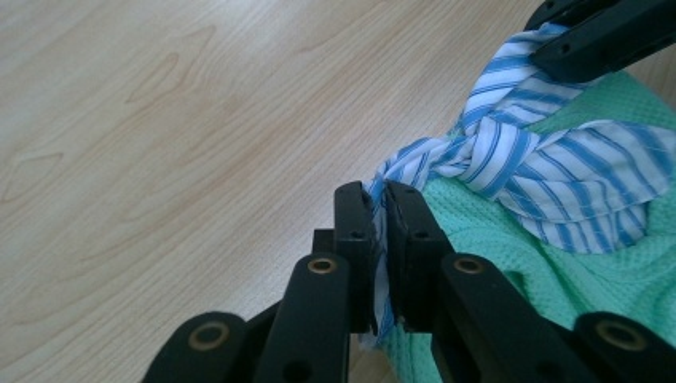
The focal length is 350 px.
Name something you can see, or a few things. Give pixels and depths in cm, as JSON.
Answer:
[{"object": "blue-and-white striped cloth", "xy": [549, 168], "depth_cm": 12.6}]

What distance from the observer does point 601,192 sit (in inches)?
4.95

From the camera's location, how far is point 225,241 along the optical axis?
14.4cm

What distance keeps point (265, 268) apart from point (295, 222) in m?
0.02

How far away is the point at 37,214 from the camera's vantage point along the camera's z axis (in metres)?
0.15

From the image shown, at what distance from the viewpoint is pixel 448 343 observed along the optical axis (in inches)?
2.55

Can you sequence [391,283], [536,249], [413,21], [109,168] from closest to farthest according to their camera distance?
[391,283] → [536,249] → [109,168] → [413,21]

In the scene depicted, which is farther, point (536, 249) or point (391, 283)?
point (536, 249)

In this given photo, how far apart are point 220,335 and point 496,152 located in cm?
10.8

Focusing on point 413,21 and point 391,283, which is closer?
point 391,283

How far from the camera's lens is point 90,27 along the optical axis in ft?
0.62

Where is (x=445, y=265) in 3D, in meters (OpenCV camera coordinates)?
(0.021, 0.014, 0.068)

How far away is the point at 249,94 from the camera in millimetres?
170

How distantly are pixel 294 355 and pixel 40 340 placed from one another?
5.54 inches

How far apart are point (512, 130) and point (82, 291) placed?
7.05 inches

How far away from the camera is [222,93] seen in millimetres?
170

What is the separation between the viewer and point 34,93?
17.3 centimetres

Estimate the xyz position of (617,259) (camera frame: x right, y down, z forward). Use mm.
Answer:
(93, 22, 114)
